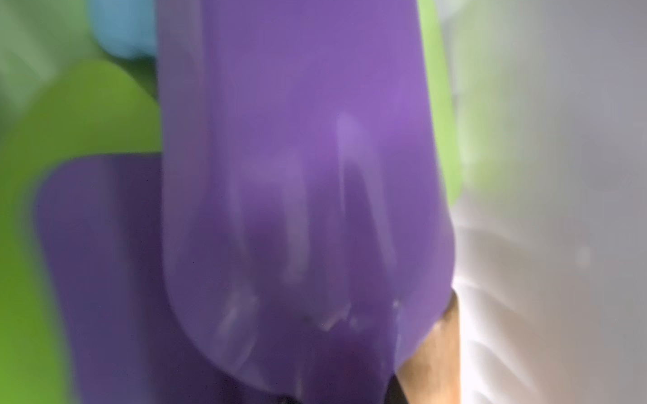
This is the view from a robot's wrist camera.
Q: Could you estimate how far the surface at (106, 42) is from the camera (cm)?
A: The camera is 8.7 cm from the surface at (106, 42).
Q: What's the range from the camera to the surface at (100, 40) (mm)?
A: 89 mm from the camera.
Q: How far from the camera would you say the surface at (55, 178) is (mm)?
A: 68 mm, roughly.
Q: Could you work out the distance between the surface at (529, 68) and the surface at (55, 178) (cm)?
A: 10.5 cm or so.
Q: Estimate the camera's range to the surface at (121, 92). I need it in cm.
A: Estimated at 7.6 cm.
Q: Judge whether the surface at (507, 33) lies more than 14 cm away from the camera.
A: No
